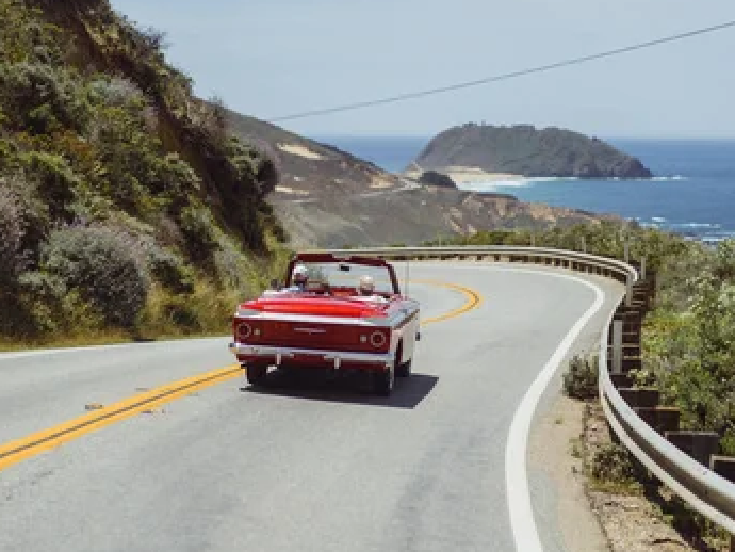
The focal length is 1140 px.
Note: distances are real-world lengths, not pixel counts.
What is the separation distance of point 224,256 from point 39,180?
299 inches

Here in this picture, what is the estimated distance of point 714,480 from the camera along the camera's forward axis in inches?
257

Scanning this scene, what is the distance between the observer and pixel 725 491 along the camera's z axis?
634 cm

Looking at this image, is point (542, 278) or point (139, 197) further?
point (542, 278)

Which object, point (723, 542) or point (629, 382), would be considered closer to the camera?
point (723, 542)

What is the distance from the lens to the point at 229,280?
26675 mm

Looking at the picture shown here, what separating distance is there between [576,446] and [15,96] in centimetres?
1630

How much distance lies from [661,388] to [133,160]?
16.0 m

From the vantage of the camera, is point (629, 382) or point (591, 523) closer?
point (591, 523)

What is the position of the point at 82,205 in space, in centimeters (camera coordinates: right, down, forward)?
(-521, -128, 2086)

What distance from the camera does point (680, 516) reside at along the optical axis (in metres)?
8.03

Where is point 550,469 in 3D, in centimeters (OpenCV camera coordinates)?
(149, 158, 930)

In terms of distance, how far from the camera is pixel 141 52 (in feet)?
114

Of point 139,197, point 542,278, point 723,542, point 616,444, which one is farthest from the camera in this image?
point 542,278

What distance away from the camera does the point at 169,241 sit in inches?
972

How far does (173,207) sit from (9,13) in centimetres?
579

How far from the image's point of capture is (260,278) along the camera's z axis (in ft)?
102

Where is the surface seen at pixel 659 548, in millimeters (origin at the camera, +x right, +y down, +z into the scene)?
(1852, 1731, 7250)

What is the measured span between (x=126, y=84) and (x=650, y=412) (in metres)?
23.2

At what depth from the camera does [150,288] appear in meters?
20.4

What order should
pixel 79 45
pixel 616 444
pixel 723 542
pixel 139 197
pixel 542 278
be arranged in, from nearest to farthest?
1. pixel 723 542
2. pixel 616 444
3. pixel 139 197
4. pixel 79 45
5. pixel 542 278

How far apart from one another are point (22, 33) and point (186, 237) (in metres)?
5.91

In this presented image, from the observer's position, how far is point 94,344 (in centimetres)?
1752
